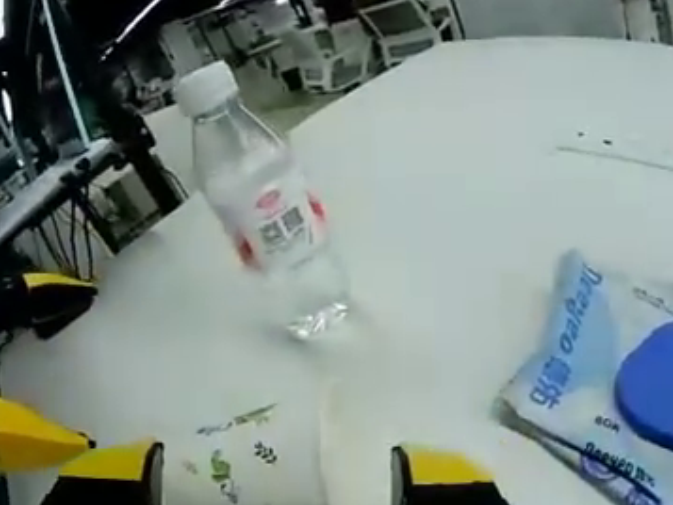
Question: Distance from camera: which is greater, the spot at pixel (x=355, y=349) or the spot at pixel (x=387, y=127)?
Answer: the spot at pixel (x=387, y=127)

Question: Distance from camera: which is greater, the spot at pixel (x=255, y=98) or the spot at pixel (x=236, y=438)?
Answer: the spot at pixel (x=255, y=98)

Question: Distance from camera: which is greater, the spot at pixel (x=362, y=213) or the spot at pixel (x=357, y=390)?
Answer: the spot at pixel (x=362, y=213)

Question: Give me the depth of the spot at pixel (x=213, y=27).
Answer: 464.3 cm

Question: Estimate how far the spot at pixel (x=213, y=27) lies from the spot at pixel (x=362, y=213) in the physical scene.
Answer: 551.2 cm

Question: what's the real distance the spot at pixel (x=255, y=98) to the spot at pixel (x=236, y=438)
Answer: 513.1 cm

